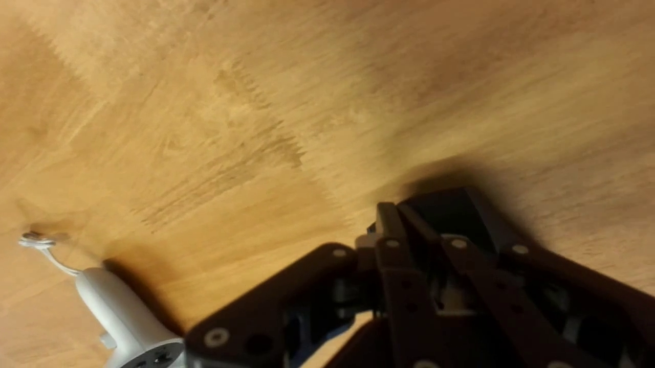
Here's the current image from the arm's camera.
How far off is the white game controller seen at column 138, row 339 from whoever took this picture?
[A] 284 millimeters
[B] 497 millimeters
[A]
